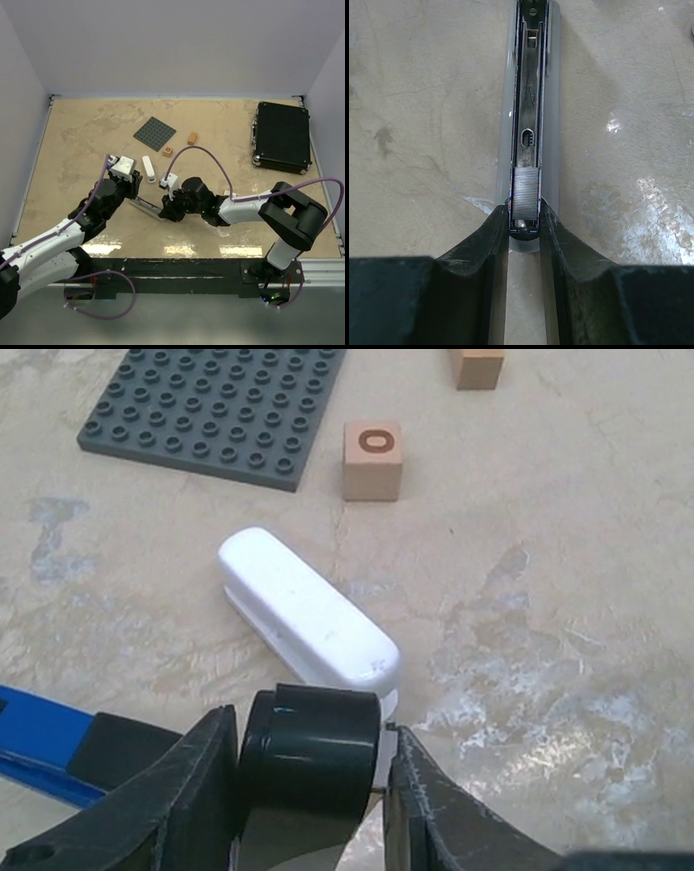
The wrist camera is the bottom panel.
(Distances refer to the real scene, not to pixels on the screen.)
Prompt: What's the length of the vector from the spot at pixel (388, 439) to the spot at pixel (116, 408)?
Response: That's roughly 16.1 centimeters.

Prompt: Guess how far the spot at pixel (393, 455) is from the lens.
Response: Depth: 32.8 centimeters.

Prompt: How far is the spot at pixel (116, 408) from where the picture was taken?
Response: 36.9 centimeters from the camera.

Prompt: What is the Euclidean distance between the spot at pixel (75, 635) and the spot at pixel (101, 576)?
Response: It's about 3.4 centimeters.

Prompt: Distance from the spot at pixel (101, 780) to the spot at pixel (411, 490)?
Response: The distance is about 22.2 centimeters.

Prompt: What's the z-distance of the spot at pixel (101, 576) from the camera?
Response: It's about 32.3 centimeters away.

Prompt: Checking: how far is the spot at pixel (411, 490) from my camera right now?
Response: 35.6 centimeters, roughly.

